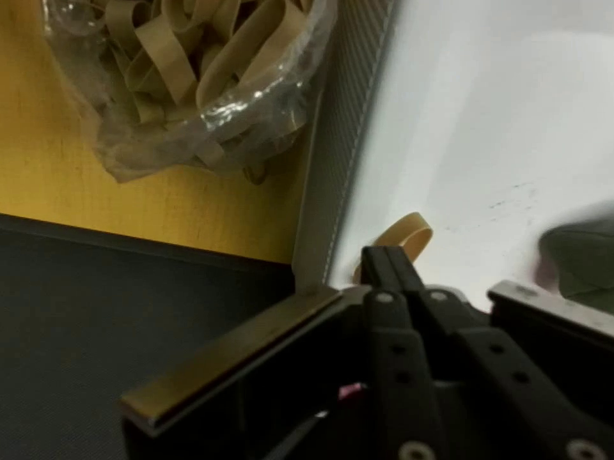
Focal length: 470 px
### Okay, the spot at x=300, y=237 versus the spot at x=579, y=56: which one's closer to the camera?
The spot at x=579, y=56.

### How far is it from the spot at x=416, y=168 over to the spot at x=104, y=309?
Approx. 34.3 cm.

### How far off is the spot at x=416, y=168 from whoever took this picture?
Approx. 22.8 cm.

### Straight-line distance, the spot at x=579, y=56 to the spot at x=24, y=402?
Approx. 44.3 cm.

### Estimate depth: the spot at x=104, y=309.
Approx. 44.4 cm.

